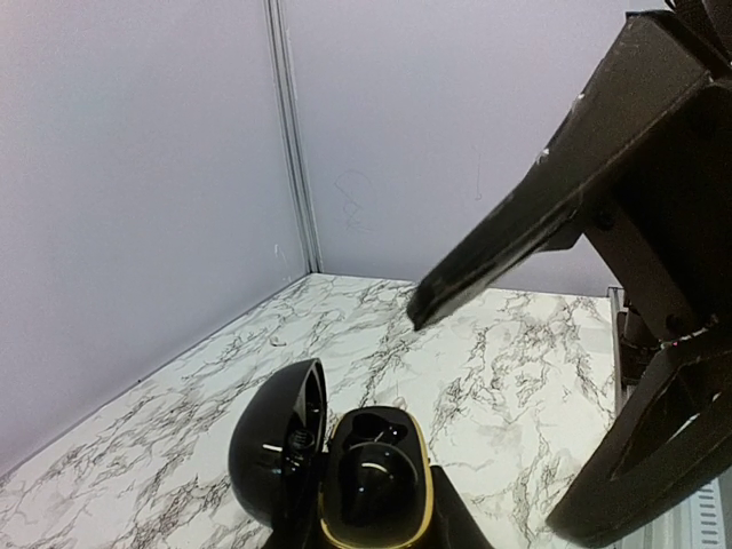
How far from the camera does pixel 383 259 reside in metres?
0.93

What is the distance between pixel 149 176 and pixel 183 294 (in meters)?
0.24

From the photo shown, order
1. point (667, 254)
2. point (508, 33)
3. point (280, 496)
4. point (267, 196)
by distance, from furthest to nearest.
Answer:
point (267, 196), point (508, 33), point (667, 254), point (280, 496)

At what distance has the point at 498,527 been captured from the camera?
0.29 meters

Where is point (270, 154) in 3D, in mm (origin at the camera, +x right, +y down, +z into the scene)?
(-244, -302, 864)

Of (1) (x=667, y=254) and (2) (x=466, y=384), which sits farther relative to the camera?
(2) (x=466, y=384)

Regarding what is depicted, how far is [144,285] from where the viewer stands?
615mm

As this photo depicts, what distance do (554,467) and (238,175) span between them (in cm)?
78.3

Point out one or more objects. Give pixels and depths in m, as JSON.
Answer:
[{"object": "charging case", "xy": [372, 480], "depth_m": 0.072}, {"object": "lid", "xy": [275, 446], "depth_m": 0.069}]

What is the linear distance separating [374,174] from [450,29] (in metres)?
0.36

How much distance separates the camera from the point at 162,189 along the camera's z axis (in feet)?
2.06

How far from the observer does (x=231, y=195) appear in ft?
2.55

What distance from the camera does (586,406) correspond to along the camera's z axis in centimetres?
40.3

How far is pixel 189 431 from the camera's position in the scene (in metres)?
0.46

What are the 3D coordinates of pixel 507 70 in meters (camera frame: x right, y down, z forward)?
(0.253, -0.399, 0.623)

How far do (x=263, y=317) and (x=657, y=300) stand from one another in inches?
29.40

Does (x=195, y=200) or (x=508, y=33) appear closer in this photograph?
(x=508, y=33)

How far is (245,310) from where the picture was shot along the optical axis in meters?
0.84
